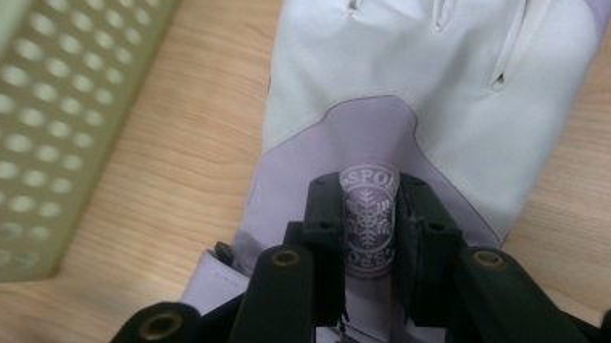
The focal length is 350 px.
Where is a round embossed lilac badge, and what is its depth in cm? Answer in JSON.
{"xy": [368, 179], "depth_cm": 8.8}
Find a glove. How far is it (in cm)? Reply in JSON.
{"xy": [426, 84], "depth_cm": 9.7}
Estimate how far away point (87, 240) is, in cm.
21.9
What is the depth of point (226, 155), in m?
0.214
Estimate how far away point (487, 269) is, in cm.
6.7
